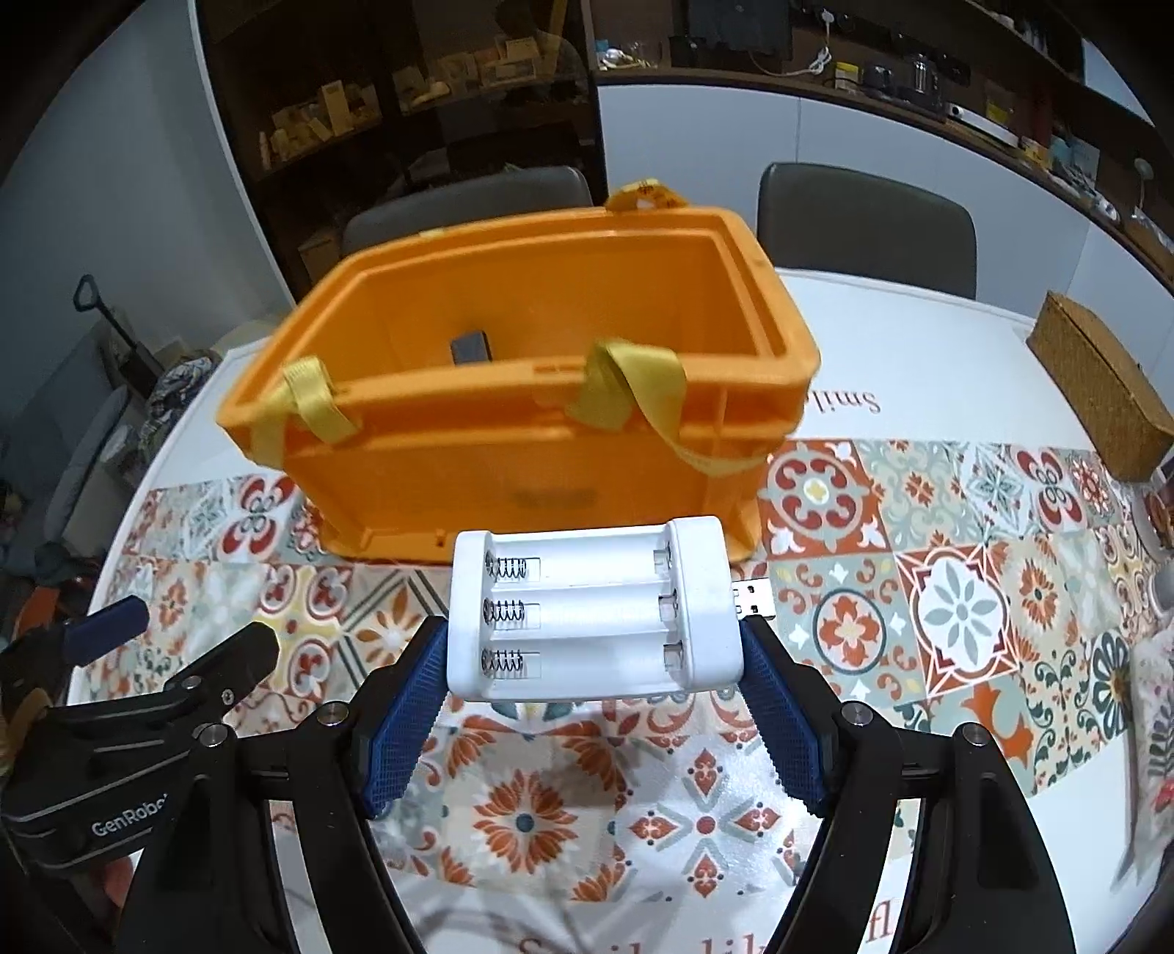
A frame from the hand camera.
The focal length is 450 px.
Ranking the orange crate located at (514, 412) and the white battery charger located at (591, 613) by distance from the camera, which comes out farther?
orange crate
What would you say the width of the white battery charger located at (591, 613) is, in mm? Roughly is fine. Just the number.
46
